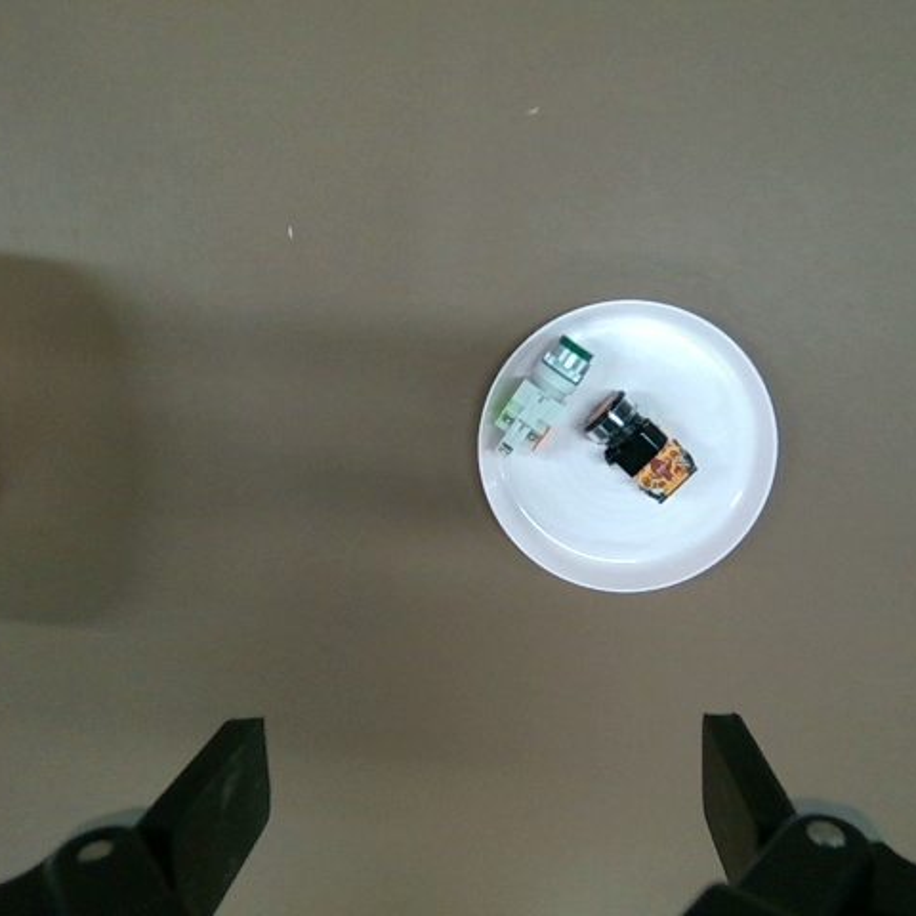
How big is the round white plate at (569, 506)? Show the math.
Real span ≈ 18.5 cm
Opposite edges: (478, 445), (775, 445)
Span in pixels = 775 − 478 = 297 px
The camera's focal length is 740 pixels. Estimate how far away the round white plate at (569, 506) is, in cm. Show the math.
Depth = focal length × real span ÷ span in pixels = 740 × 18.5 ÷ 297 = 46.1 cm
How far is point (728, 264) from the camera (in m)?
0.448
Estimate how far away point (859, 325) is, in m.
0.448
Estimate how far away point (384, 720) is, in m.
0.525
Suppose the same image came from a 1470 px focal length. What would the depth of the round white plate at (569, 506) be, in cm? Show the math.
Depth = focal length × real span ÷ span in pixels = 1470 × 18.5 ÷ 297 = 91.6 cm
